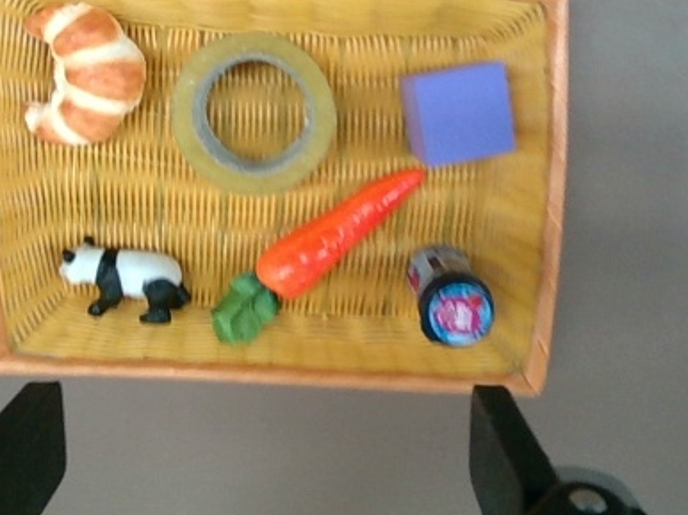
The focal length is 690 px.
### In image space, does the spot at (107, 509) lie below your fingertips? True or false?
True.

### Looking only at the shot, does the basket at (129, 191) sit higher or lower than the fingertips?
Higher.

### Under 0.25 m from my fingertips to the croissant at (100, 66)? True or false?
False.

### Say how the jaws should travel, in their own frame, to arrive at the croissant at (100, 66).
Left: 0.131 m, then up: 0.101 m, then forward: 0.308 m.

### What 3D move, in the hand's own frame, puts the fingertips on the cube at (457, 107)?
Right: 0.107 m, then up: 0.074 m, then forward: 0.300 m.

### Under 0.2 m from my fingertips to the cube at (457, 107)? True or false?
False.

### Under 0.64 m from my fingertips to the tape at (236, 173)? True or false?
True.

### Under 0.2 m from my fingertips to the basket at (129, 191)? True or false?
False.

